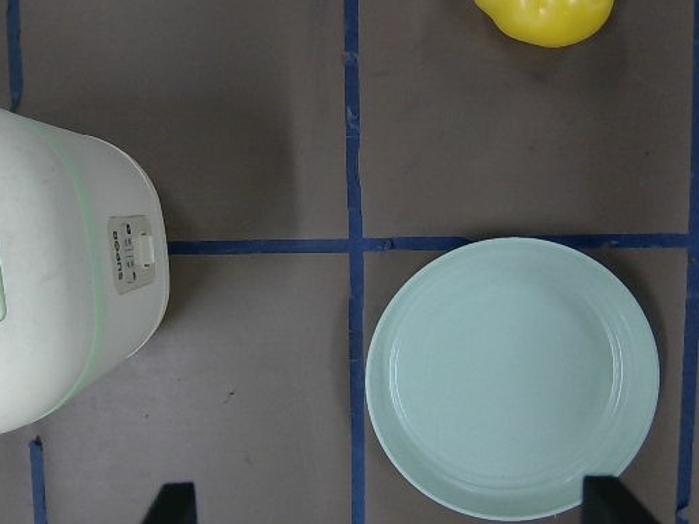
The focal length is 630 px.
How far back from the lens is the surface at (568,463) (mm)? 460 millimeters
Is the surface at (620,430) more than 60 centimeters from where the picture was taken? no
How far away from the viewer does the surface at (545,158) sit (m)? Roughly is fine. 0.45 meters
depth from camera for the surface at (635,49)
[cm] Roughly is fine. 44 centimeters
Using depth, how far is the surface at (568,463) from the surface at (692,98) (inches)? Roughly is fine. 11 inches
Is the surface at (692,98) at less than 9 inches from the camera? no
